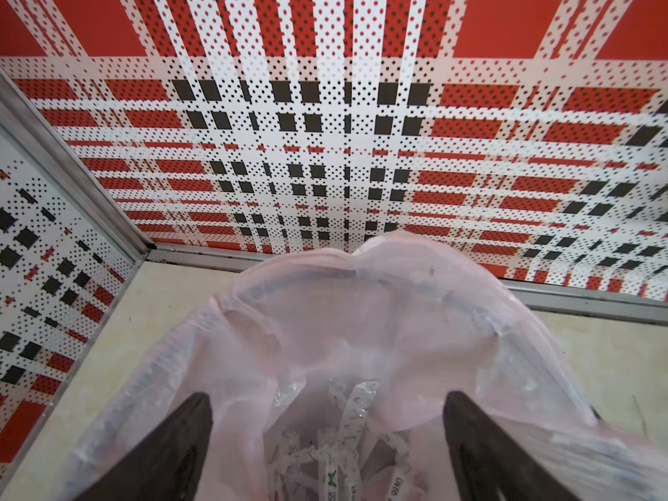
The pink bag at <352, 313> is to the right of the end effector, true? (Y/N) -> Y
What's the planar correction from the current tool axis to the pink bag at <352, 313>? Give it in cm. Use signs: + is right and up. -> 1.8, -3.0
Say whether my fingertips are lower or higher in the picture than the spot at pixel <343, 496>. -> higher
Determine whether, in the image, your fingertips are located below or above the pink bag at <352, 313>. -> below
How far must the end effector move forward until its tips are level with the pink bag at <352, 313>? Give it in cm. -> 8.2
